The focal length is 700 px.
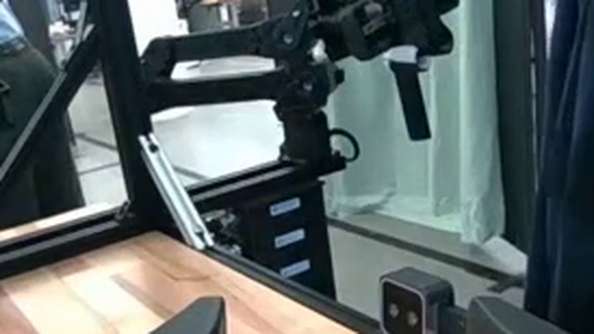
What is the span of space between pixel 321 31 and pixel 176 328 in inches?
28.03

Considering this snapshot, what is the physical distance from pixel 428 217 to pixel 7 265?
267.0 cm

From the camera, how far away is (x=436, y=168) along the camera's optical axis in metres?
3.10

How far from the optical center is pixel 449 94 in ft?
9.57

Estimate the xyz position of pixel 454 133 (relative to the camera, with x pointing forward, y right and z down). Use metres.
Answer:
(2.954, 0.657, -0.137)

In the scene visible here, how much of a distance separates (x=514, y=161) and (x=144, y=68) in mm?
2074

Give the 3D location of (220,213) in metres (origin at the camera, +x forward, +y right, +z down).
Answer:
(0.873, -0.096, 0.059)

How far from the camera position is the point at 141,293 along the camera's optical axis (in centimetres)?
64.6

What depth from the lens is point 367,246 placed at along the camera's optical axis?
312.1cm

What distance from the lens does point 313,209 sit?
934 millimetres

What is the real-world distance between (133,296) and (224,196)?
250mm

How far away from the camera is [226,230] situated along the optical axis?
881 millimetres

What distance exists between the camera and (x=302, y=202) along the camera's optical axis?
0.92 m

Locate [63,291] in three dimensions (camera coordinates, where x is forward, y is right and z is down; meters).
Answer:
(0.677, -0.227, 0.122)

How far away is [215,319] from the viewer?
9.4cm

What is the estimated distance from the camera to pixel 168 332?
0.291 ft
